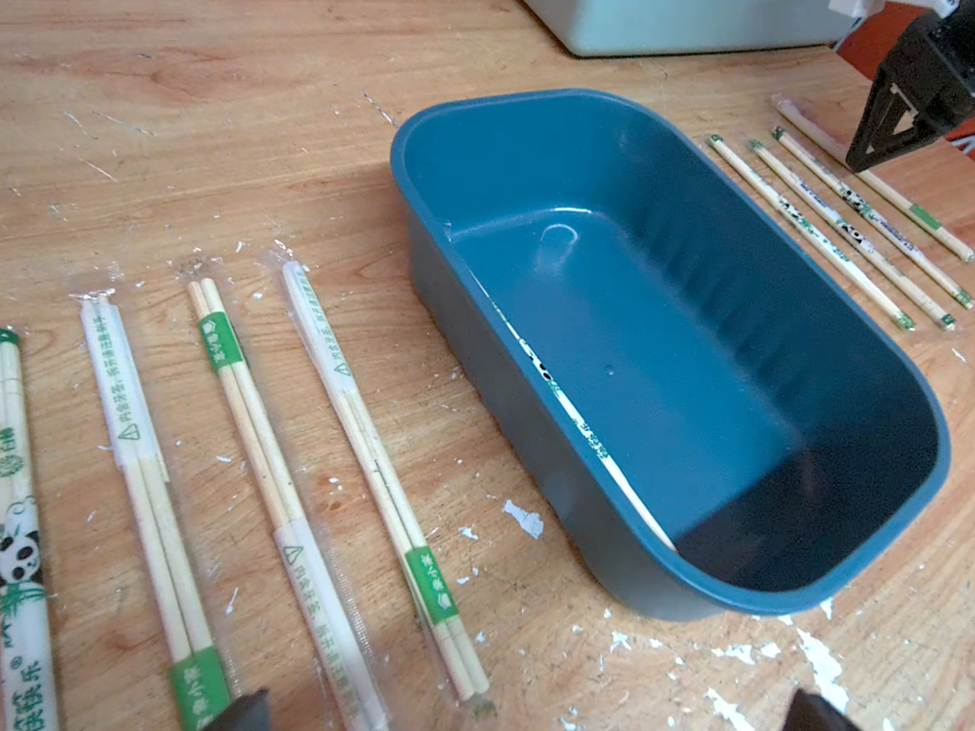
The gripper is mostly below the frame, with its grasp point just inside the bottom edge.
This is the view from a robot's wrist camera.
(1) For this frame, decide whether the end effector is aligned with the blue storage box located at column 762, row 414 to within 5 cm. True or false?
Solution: False
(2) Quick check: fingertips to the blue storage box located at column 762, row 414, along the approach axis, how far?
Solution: Ignoring sideways offset, the blue storage box located at column 762, row 414 is ahead of the fingertips along the gripper's pointing direction by 18.3 cm.
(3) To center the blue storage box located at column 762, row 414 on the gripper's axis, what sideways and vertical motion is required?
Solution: The in-plane displacement from the gripper axis to the blue storage box located at column 762, row 414 amounts to 12.7 cm right and 2.8 cm down.
